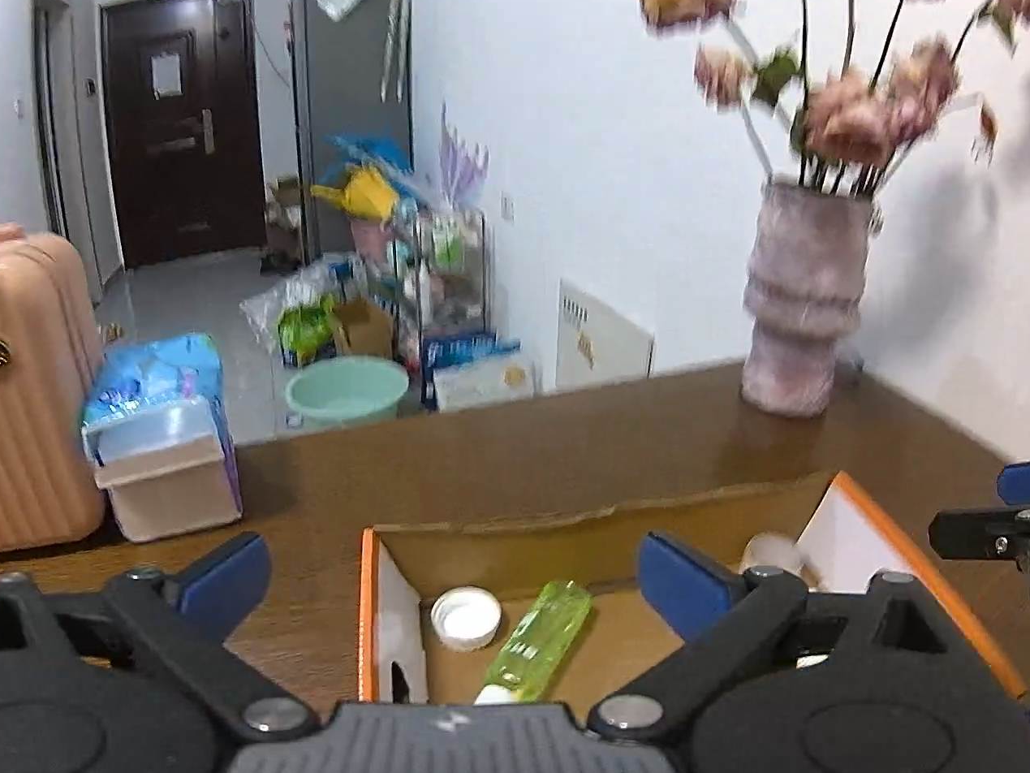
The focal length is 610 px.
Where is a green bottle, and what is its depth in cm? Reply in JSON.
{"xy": [519, 676], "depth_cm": 29.5}
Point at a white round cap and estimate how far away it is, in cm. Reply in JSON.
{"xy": [465, 614], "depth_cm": 35.3}
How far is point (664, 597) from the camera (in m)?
0.124
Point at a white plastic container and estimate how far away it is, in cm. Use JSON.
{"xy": [163, 471], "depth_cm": 39.8}
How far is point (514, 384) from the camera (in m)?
1.819
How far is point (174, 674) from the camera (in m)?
0.067
